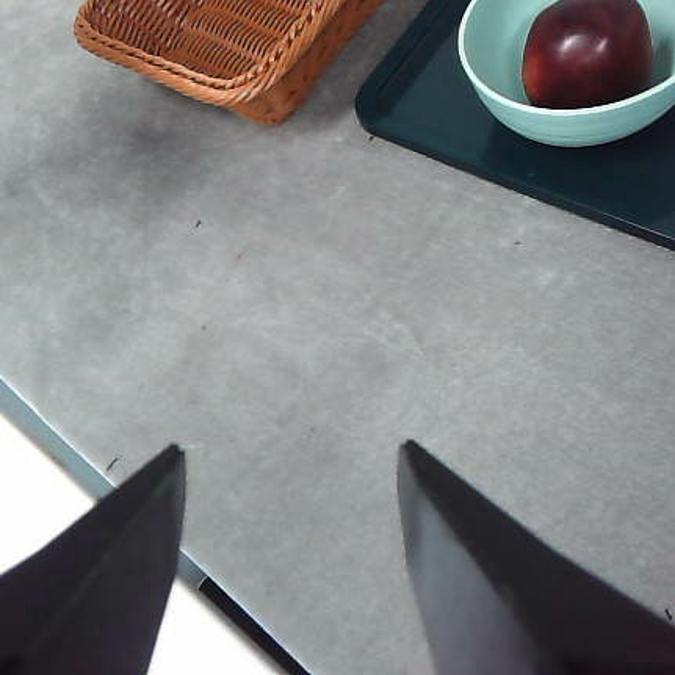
I need the offset from my fingertips to the bowl @ (511, 3) along my own left/right, up/down and forward/back axes. Give it in inches. Digits only. Count right and down and forward as positive. Answer: [5, -3, 12]
